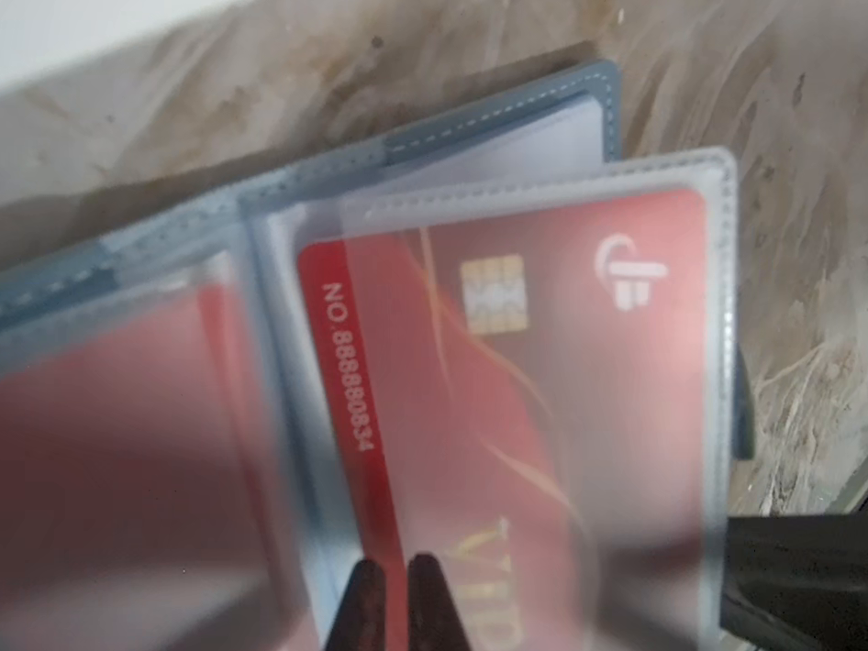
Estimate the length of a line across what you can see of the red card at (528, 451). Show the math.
True size ≈ 5.4 cm
Opposite edges: (348, 479), (702, 425)
Apparent size = √((702 - 348)² + (479 - 425)²) = 358 px
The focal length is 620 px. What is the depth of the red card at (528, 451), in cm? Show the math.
Depth = focal length · true size / apparent size = 620 · 5.4 / 358 = 9.4 cm
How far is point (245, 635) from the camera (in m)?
0.090
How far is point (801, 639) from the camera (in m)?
0.116
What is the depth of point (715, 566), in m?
0.101
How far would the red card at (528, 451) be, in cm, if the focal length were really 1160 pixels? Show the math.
Depth = focal length · true size / apparent size = 1160 · 5.4 / 358 = 17.5 cm
